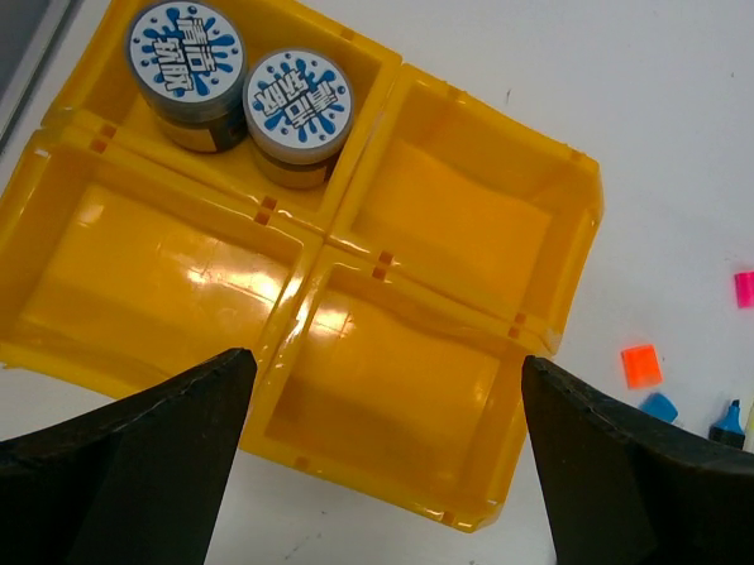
Question: How far does the hand have to reach forward to get level with the blue-tipped black marker at 726,432?
Answer: Roughly 96 mm ahead of the tips.

Question: What is the forward (approach-axis) distance from the jaw tips to the small plastic cap at 752,283?
Answer: Looks like 205 mm.

Question: How far is the small plastic cap at 752,283 displaced sideways from the gripper fingers?
Answer: For the small plastic cap at 752,283: 303 mm to the right.

Question: For alignment with the blue-tipped black marker at 726,432, would you move the gripper left or right?
Answer: Right, no doubt.

